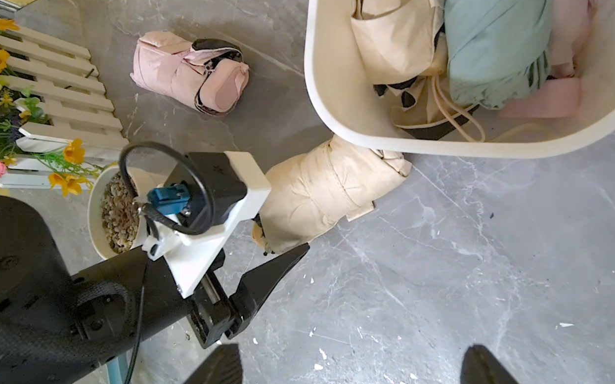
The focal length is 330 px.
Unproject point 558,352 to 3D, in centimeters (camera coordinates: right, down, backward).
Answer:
(18.8, 11.2, -23.5)

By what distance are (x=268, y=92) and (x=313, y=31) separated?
8.05 inches

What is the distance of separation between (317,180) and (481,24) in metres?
0.160

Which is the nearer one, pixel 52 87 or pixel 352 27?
pixel 352 27

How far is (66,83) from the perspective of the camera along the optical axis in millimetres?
486

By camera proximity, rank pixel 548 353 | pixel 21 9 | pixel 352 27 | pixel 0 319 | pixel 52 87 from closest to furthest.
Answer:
1. pixel 0 319
2. pixel 352 27
3. pixel 548 353
4. pixel 52 87
5. pixel 21 9

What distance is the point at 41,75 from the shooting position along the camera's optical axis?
18.11 inches

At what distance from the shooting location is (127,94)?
0.512m

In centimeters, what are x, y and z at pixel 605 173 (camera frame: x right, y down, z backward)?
(21.7, -1.3, -21.9)

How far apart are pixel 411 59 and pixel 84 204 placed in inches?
21.72

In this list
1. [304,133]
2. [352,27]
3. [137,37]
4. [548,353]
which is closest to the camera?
[352,27]

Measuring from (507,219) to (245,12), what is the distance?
0.355 meters

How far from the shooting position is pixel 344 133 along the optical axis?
7.09 inches

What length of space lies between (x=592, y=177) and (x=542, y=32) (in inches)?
4.90

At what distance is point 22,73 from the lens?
447 millimetres

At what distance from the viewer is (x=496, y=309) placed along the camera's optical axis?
257 mm

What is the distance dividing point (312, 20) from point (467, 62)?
0.091 meters

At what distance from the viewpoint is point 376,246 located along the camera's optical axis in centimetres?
31.1

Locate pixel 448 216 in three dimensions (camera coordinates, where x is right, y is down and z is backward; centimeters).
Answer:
(12.3, 2.0, -27.7)

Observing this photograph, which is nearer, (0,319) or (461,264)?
(0,319)

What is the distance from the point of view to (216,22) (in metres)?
0.425

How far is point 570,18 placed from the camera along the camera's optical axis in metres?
0.176

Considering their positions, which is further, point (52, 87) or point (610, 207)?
point (52, 87)
